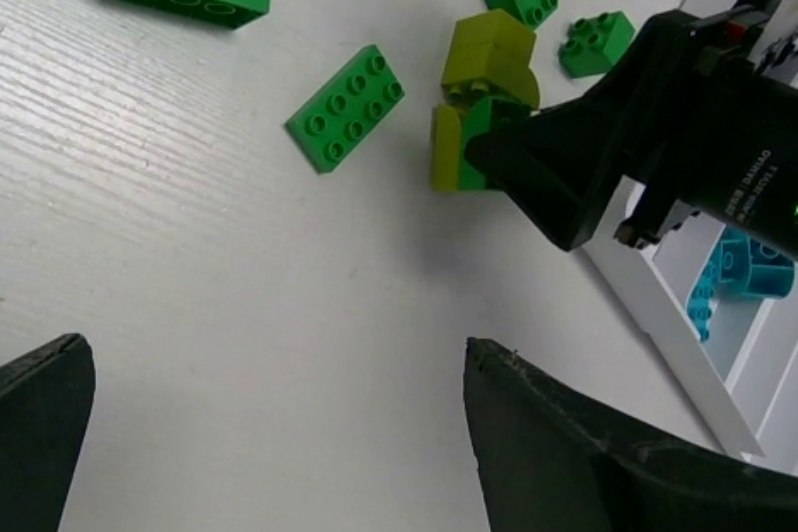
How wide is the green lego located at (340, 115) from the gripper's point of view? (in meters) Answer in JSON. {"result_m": 0.030}
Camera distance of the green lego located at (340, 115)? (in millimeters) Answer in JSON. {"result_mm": 330}
